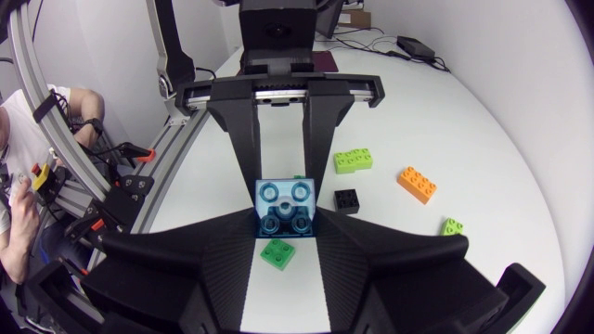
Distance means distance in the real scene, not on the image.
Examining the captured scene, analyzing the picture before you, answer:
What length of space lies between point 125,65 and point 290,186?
148.4cm

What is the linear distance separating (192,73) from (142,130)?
1171mm

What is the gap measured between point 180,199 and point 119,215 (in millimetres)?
118

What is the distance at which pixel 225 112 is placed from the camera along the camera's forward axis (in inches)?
5.06

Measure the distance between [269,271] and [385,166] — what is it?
25.5 centimetres

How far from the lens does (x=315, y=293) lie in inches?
8.36

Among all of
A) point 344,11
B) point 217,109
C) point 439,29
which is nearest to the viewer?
point 217,109

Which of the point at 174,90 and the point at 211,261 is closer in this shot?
the point at 211,261

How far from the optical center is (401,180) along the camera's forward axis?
30.6 centimetres

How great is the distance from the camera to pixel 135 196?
10.85 inches

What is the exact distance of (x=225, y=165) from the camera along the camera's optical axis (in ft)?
1.24

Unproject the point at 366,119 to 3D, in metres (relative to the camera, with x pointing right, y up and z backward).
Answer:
(0.172, 0.083, -0.446)

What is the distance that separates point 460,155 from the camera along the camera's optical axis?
0.34 m

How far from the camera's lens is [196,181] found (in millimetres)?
354

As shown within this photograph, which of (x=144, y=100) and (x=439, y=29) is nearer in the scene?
(x=439, y=29)

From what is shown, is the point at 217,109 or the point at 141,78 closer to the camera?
the point at 217,109

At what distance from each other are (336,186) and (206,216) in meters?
0.21

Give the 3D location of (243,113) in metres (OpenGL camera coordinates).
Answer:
(-0.028, 0.027, -0.128)

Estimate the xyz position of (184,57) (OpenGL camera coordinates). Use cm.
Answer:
(-21.9, 20.5, -36.8)

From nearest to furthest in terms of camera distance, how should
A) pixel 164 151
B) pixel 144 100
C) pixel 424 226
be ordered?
pixel 424 226 → pixel 164 151 → pixel 144 100

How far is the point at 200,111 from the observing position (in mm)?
467

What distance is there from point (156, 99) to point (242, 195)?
57.60 inches

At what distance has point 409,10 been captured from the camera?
0.91 metres
